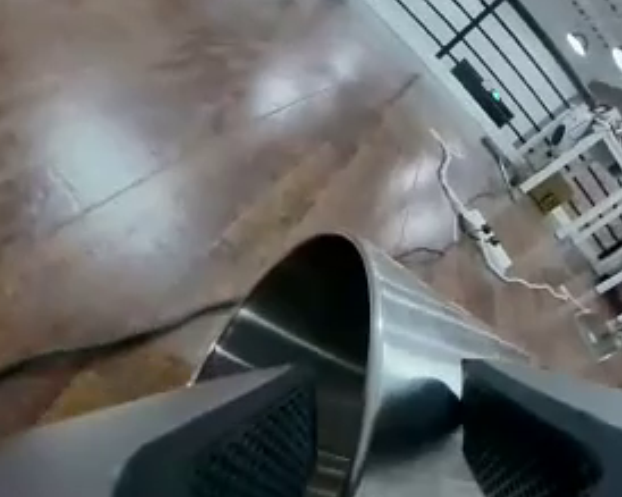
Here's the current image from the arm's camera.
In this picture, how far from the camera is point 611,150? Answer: 164.8 cm.
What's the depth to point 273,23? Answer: 80.8 cm.
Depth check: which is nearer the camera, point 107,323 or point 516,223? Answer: Point 107,323.
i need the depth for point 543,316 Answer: 94.1 cm.
